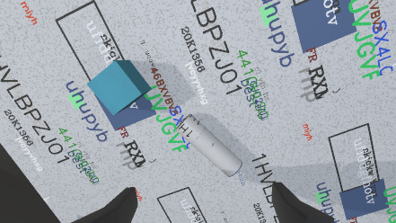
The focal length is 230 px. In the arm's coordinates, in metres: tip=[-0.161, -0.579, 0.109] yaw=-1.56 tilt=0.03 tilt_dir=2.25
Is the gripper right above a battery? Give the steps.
Battery: pixel (209, 146)
Going straight down, the gripper lands at: (207, 157)
Error right in the picture ~ 0.003 m
Error up in the picture ~ 0.021 m
Picture right, in the arm's axes = (cos(yaw), sin(yaw)) = (cos(-1.56), sin(-1.56)) = (0.011, -1.000)
Picture up, in the arm's axes = (-sin(yaw), cos(yaw)) = (1.000, 0.011)
Move = error right * picture right + error up * picture up = 0.003 * (0.011, -1.000) + 0.021 * (1.000, 0.011) = (0.021, -0.003) m
Target = tip + move = (-0.161, -0.579) + (0.021, -0.003) = (-0.140, -0.582) m
Distance to move = sqrt(0.021**2 + (-0.003)**2) = 0.021 m
Lined up (within 0.02 m)? 0.021 >= 0.02, so no
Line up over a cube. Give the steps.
Cube: pixel (119, 85)
Going straight down, the gripper lands at: (207, 157)
Error right in the picture ~ -0.066 m
Error up in the picture ~ 0.079 m
Picture right, in the arm's axes = (cos(yaw), sin(yaw)) = (cos(-1.56), sin(-1.56)) = (0.011, -1.000)
Picture up, in the arm's axes = (-sin(yaw), cos(yaw)) = (1.000, 0.011)
Move = error right * picture right + error up * picture up = -0.066 * (0.011, -1.000) + 0.079 * (1.000, 0.011) = (0.078, 0.067) m
Target = tip + move = (-0.161, -0.579) + (0.078, 0.067) = (-0.083, -0.512) m
Distance to move = sqrt(0.078**2 + 0.067**2) = 0.103 m
Lined up already (within 0.02 m)? 0.103 >= 0.02, so no
